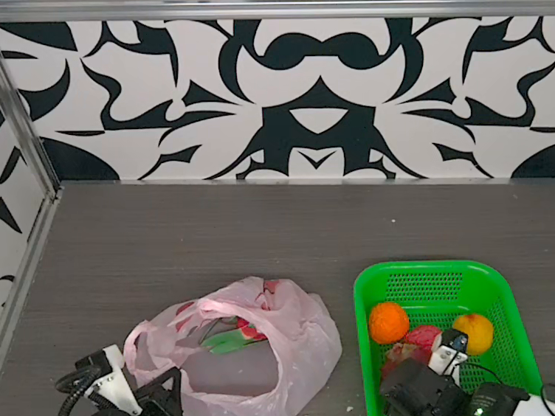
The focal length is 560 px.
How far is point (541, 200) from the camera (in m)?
1.242
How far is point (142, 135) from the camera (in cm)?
119.5
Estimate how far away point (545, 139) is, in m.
1.200
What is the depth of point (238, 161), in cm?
124.9
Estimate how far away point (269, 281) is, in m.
0.961
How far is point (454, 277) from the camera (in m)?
0.996
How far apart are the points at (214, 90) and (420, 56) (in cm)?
40.6
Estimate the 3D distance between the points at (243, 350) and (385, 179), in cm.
55.8
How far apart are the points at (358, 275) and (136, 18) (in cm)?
60.1
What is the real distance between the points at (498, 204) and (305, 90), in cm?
51.5
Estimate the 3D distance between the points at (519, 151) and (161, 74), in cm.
77.7
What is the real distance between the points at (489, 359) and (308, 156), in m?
0.574
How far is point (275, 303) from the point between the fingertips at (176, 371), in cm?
18.3
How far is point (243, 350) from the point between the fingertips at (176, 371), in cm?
20.3
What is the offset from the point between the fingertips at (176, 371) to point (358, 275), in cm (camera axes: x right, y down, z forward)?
27.4, -12.1, 19.0
